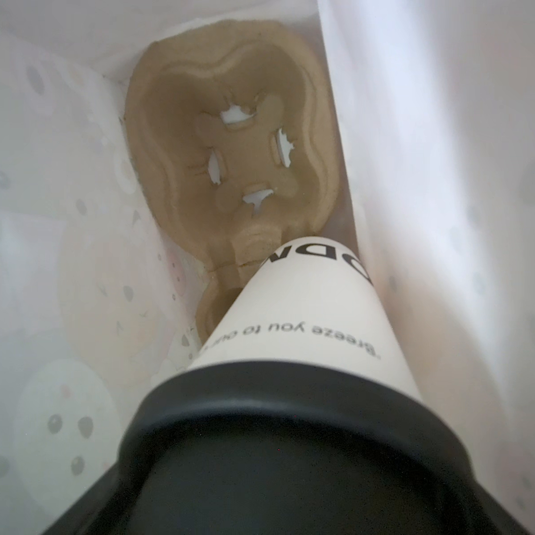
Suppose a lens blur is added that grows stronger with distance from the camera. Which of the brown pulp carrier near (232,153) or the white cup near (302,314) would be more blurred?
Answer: the brown pulp carrier
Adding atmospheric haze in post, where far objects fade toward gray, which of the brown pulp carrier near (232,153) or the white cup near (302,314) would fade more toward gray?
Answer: the brown pulp carrier
